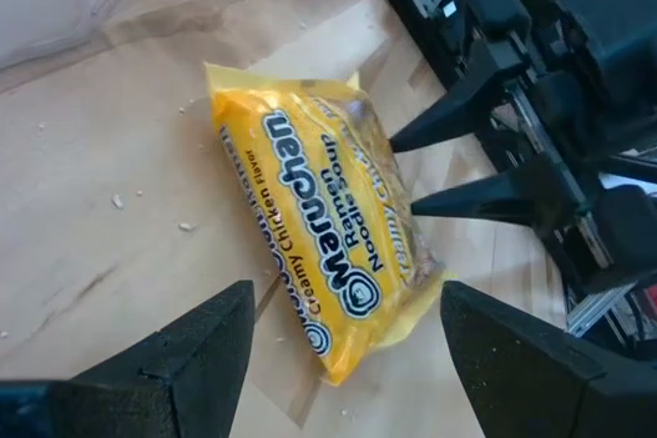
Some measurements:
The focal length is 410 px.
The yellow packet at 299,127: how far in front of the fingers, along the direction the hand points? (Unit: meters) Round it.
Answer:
0.09 meters
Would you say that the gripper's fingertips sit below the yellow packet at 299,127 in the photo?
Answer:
yes
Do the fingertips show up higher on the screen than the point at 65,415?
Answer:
yes
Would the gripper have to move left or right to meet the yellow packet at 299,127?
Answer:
left
